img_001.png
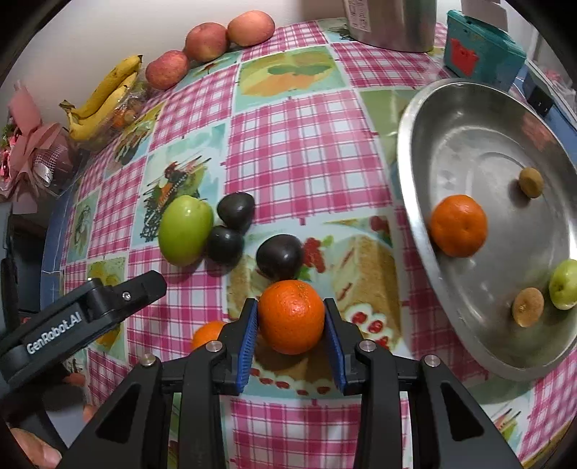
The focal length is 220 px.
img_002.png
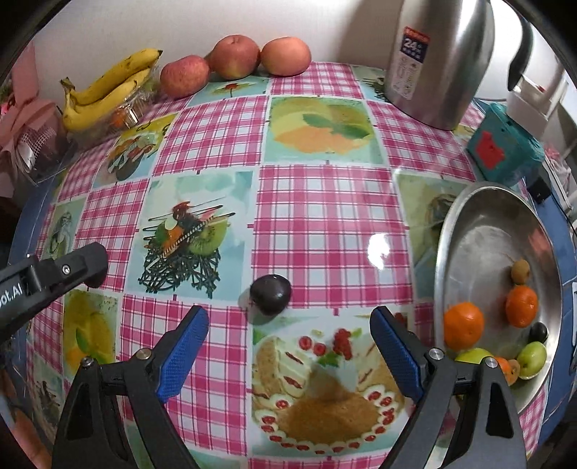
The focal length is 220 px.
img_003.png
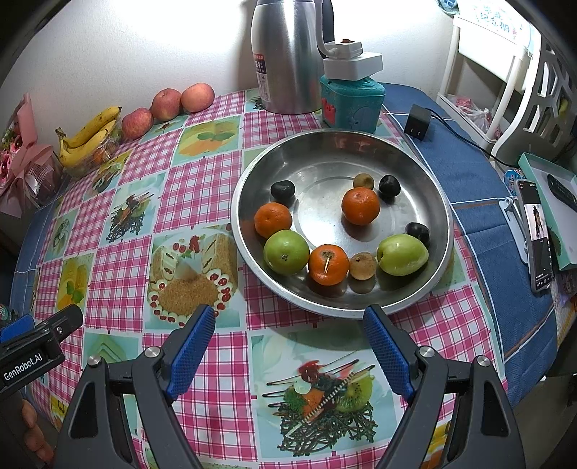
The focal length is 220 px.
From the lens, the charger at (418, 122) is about 269 millimetres away.
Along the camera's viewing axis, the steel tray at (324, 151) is 267 millimetres out.
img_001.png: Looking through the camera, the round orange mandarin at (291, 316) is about 97 millimetres away.
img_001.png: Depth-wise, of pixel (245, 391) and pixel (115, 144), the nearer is pixel (245, 391).
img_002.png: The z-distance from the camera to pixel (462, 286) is 143 millimetres.
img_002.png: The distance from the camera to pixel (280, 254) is 162 millimetres.
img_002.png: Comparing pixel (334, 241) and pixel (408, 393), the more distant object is pixel (334, 241).
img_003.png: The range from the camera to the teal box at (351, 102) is 236 millimetres.
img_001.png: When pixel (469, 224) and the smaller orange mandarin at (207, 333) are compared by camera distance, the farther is the smaller orange mandarin at (207, 333).
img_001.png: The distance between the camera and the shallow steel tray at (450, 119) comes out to 119 millimetres.
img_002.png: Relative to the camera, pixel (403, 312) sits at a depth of 142 millimetres.
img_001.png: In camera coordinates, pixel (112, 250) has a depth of 201 millimetres.
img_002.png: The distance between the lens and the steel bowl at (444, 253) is 122 millimetres.
